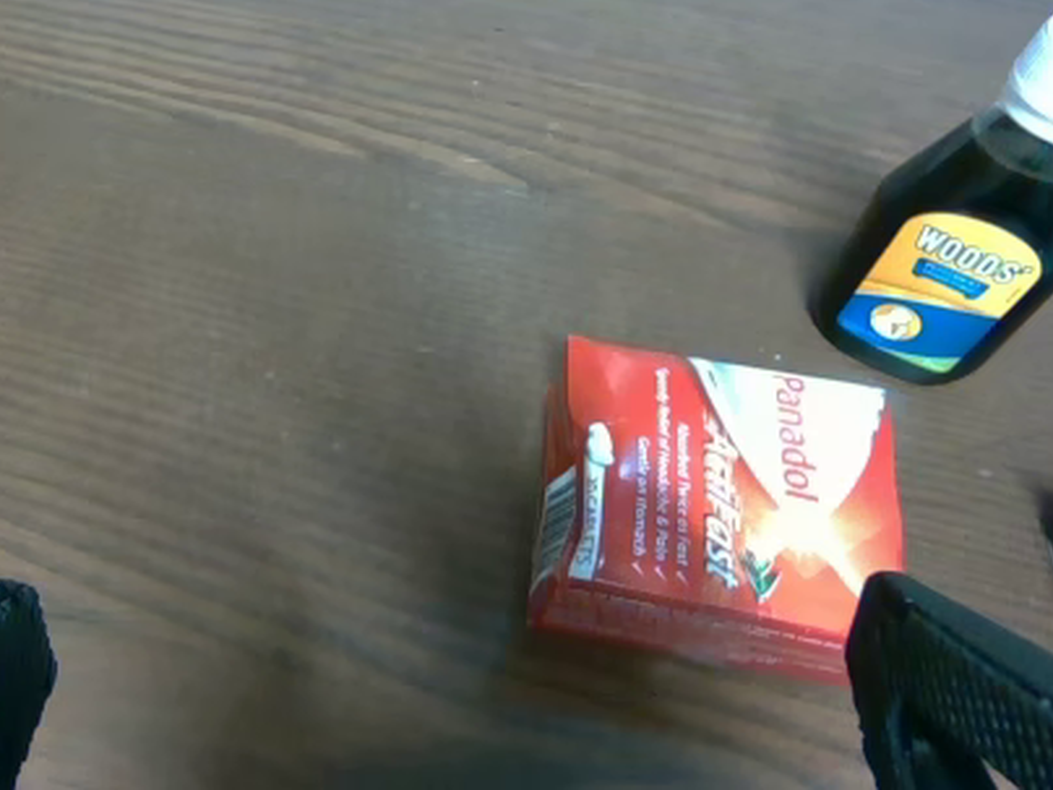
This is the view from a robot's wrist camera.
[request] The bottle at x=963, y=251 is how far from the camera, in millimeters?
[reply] 221 mm
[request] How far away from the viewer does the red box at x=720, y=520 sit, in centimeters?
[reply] 19.4 cm
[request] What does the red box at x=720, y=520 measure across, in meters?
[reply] 0.083 m
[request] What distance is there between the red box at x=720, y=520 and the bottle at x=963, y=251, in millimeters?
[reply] 101 mm
